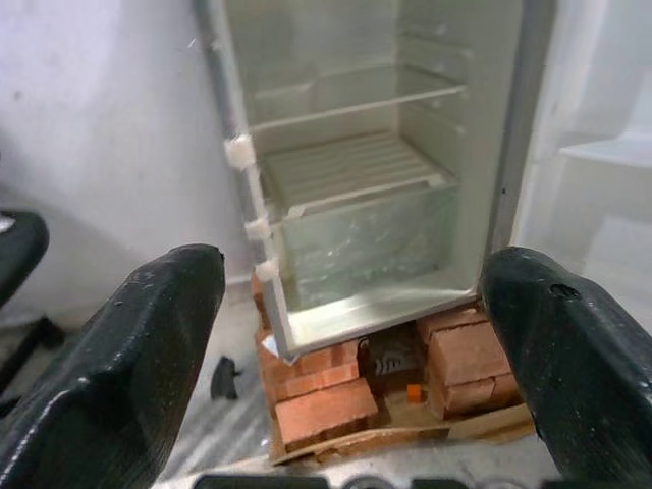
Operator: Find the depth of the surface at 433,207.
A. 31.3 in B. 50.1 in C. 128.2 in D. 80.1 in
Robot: A.
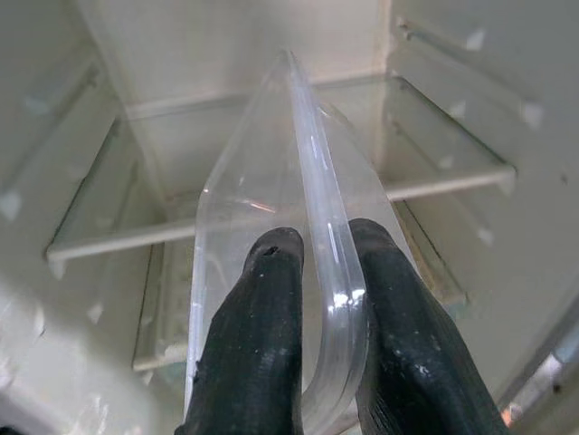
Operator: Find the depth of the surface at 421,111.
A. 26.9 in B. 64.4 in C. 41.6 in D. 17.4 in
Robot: D.
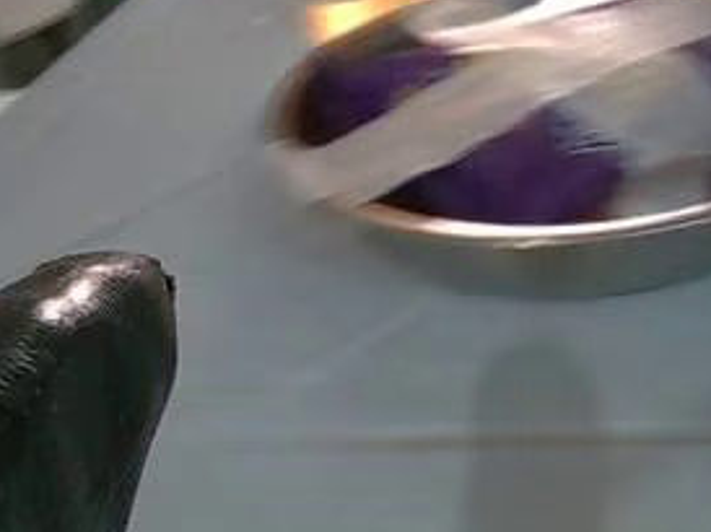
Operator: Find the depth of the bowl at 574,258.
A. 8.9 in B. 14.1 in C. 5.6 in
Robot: A.
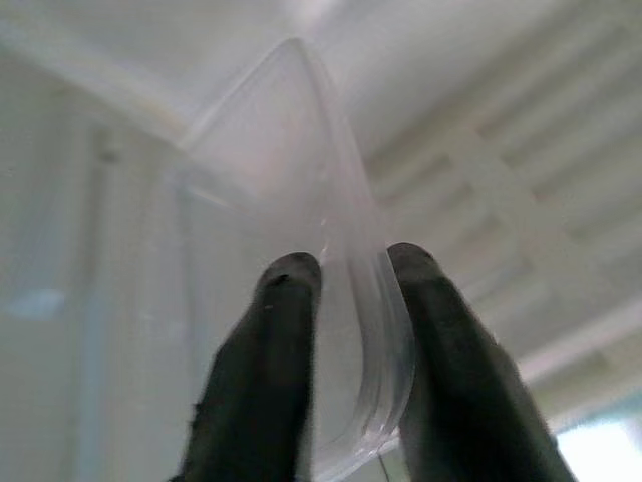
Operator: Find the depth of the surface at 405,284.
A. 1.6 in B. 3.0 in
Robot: B.
